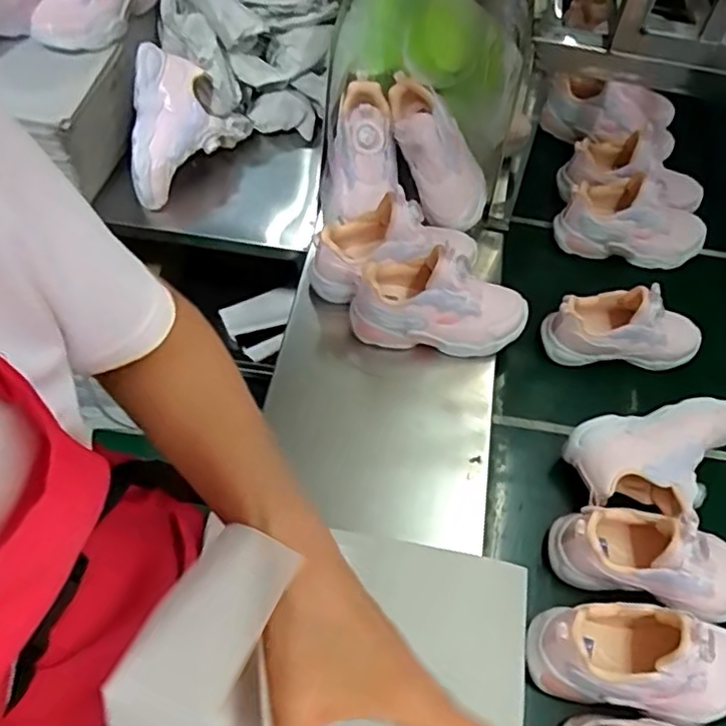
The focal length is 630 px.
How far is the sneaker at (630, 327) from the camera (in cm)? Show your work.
Edge pixels: (543, 347), (698, 327)
True size across the line of sight ≈ 18.0 cm
Size in pixels = √((698 − 543)² + (347 − 327)²) = 156 px
Distance from the camera = focal length × true size / size in pixels = 630 × 18.0 / 156 = 72.7 cm
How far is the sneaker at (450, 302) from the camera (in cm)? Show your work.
Edge pixels: (355, 290), (529, 311)
True size across the line of sight ≈ 19.0 cm
Size in pixels = √((529 − 355)² + (311 − 290)²) = 175 px
Distance from the camera = focal length × true size / size in pixels = 630 × 19.0 / 175 = 68.4 cm
